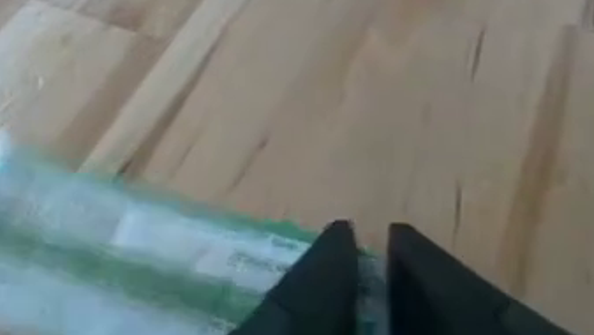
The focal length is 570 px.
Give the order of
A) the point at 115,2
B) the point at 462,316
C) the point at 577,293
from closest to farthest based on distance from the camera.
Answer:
the point at 462,316, the point at 577,293, the point at 115,2

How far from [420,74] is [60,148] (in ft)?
0.227

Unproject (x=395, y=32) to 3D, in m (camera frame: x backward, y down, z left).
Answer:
(-0.114, -0.027, -0.020)

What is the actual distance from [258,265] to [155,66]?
0.154 feet

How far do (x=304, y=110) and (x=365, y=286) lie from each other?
0.035 metres

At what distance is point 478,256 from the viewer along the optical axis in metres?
0.093

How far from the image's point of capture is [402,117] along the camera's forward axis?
4.14 inches

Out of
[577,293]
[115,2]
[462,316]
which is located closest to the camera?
[462,316]

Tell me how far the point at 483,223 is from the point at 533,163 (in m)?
0.015

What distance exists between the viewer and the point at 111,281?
0.312ft

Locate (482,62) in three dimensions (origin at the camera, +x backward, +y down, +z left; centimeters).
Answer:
(-11.0, -2.1, -3.6)

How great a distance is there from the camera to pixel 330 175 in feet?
0.332

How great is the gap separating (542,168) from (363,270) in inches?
1.47

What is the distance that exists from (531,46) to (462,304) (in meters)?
0.063

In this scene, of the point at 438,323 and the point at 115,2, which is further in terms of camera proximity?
the point at 115,2

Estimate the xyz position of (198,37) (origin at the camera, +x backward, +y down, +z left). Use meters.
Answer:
(-0.118, -0.027, 0.020)

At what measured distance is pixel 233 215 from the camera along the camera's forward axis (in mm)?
99

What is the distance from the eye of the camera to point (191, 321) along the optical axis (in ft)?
0.298

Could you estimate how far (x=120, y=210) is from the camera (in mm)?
101

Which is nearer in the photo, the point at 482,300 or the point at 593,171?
the point at 482,300

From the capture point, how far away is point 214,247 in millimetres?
96

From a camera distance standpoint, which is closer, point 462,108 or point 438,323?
point 438,323

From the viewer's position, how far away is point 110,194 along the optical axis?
0.102 metres
